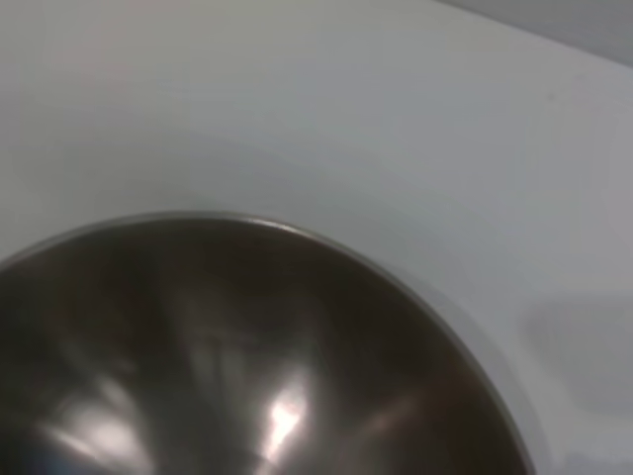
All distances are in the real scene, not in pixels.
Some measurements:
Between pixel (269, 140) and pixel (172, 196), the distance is 5.6 cm.
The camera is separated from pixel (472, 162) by 29.9 cm.
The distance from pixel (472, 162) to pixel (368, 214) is 6.0 cm.
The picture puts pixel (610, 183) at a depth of 29.6 cm.
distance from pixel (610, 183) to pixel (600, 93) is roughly 5.5 cm
